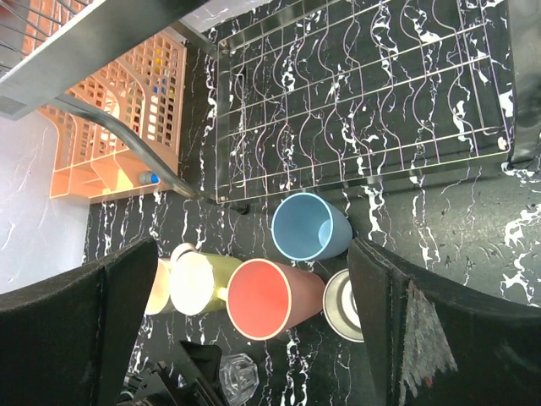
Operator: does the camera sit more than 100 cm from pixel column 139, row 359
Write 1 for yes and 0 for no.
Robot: 0
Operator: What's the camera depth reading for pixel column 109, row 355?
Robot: Approximately 10.1 cm
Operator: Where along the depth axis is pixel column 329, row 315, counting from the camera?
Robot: Approximately 37.0 cm
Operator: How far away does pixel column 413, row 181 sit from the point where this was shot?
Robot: Approximately 42.3 cm
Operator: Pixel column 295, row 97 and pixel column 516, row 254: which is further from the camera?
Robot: Pixel column 295, row 97
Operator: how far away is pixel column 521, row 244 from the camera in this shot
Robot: Approximately 35.1 cm
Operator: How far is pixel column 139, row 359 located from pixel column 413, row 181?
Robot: Approximately 58.4 cm
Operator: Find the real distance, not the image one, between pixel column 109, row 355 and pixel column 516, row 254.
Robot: Approximately 40.1 cm
